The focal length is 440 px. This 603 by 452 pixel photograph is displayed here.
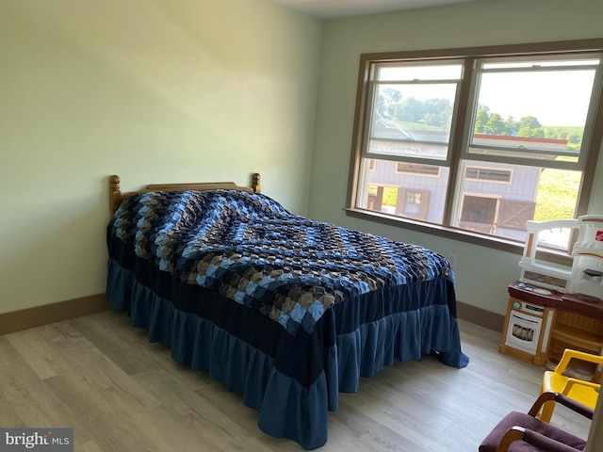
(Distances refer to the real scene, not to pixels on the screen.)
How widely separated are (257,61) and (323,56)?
0.84 metres

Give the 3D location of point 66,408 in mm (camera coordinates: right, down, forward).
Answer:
(-1120, 869, 2098)

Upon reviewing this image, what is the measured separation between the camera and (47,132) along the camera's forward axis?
2762 millimetres

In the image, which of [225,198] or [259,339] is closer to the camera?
[259,339]

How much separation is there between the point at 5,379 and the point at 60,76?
5.92 ft

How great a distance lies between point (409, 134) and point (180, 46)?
209cm

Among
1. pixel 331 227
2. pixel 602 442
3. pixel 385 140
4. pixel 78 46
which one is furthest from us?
pixel 385 140

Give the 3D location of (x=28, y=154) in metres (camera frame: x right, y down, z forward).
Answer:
(-1.67, -0.44, 2.70)

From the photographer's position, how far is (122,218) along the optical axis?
3055 mm

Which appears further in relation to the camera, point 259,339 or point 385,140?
point 385,140

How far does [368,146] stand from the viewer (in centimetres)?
429

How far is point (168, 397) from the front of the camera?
225cm

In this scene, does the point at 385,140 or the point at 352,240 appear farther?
the point at 385,140

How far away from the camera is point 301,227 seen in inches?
131

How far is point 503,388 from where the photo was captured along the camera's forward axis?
103 inches

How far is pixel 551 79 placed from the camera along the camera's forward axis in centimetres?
320

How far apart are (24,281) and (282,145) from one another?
246 cm

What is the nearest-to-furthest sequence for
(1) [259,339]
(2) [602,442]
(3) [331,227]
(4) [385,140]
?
(2) [602,442] → (1) [259,339] → (3) [331,227] → (4) [385,140]

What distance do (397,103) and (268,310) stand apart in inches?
108

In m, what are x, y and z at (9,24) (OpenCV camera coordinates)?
(-1.67, -1.15, 2.52)

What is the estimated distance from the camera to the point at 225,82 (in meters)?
3.70

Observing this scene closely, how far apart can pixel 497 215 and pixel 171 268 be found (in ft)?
8.35

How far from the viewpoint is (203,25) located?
3434 millimetres
